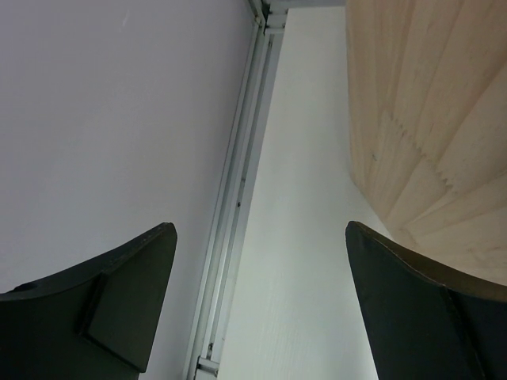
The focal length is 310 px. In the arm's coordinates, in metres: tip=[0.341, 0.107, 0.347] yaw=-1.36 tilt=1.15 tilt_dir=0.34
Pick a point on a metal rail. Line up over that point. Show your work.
Metal rail: pixel (238, 198)
Where the gripper would land: (322, 258)
Gap right in the image ≈ -0.138 m
Gap up in the image ≈ 0.103 m
Image right, in the arm's axes = (cos(yaw), sin(yaw)) = (cos(-1.36), sin(-1.36)) = (0.209, -0.978)
Image up, in the arm's axes = (-sin(yaw), cos(yaw)) = (0.978, 0.209)
Move = gap right · image right + gap up · image up = -0.138 · (0.209, -0.978) + 0.103 · (0.978, 0.209) = (0.072, 0.156) m
Goal = tip + move = (0.341, 0.107) + (0.072, 0.156) = (0.413, 0.263) m
Length of the move = √(0.072² + 0.156²) = 0.172 m
Lined up before the move (within 0.02 m)? 0.172 ≥ 0.02, so no
